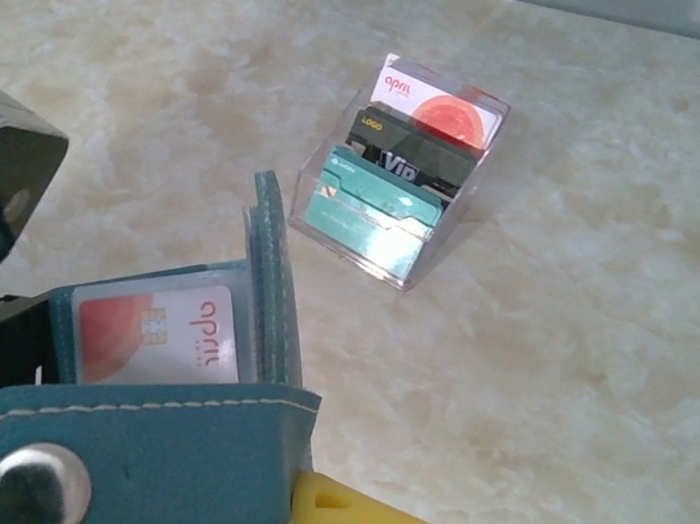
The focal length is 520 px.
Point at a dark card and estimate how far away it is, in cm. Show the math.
Position in the image: (415, 155)
Edge pixels: (354, 123), (464, 180)
Size in the image = √((464 - 354)² + (180 - 123)²) = 124 px
Real size ≈ 8.6 cm
Distance = focal length × real size / size in the image = 520 × 8.6 / 124 = 36.1 cm
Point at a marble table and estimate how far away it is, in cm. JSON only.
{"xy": [594, 381], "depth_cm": 33.4}
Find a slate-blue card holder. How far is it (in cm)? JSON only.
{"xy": [116, 480], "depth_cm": 5.5}
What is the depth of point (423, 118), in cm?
35.7
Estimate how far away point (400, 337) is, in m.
0.356
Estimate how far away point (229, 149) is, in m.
0.438
